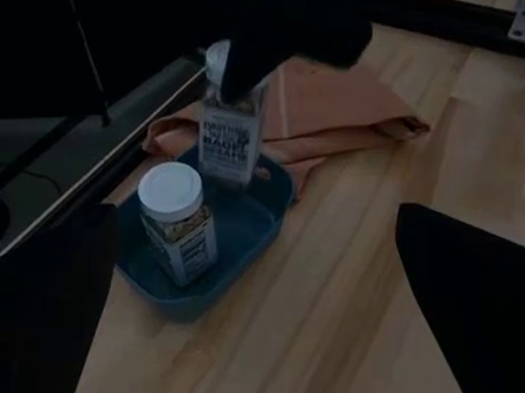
[request] Judging by the image, how wide do you think the lid at (169,187) is?
[reply] About 4.3 cm, judging by the image.
[request] Camera-to-lid at (169,187) range?
[reply] The depth is 31.3 cm.
[request] Tell me the distance from the viewpoint to the blue tray.
[reply] Around 42.5 cm.
